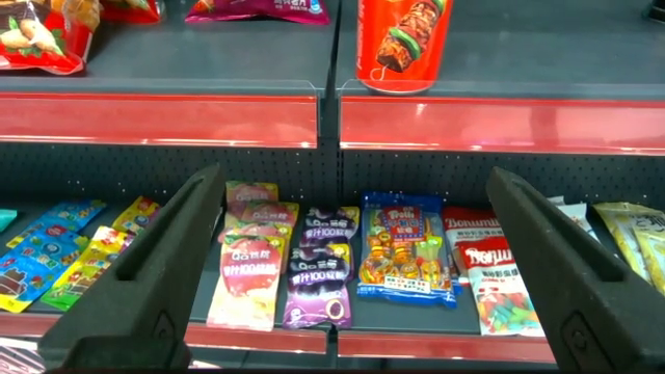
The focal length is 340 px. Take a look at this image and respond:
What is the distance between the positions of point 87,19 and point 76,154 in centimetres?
46.3

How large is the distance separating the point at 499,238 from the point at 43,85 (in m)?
0.662

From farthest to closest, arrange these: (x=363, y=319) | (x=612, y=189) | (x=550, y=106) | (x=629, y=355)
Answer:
(x=612, y=189)
(x=363, y=319)
(x=550, y=106)
(x=629, y=355)

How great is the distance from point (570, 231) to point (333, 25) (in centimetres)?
36.0

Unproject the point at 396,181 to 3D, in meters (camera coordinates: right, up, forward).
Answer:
(0.128, 0.023, 0.702)

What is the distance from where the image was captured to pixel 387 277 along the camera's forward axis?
0.567 meters

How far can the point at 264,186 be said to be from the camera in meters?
0.715

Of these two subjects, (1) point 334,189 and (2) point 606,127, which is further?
(1) point 334,189

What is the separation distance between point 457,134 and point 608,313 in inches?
7.82

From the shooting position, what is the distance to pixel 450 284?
565mm

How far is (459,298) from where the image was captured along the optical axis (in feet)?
1.865

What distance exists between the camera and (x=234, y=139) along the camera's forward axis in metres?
0.265

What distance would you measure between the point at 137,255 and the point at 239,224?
594 mm

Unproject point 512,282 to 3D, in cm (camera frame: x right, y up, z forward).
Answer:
(29.5, -14.8, 56.0)

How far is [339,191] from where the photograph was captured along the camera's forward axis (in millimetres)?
724

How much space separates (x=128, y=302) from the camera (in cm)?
7.4

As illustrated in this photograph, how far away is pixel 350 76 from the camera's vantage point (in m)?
0.267

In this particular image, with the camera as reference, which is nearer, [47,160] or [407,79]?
[407,79]

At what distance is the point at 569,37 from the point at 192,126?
0.374 m

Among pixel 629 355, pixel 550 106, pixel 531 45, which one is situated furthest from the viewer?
pixel 531 45

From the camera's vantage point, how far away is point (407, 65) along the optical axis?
0.783 feet

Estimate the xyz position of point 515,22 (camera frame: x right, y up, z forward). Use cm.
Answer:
(20.5, 19.3, 38.1)

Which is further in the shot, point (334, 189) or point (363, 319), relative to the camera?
point (334, 189)
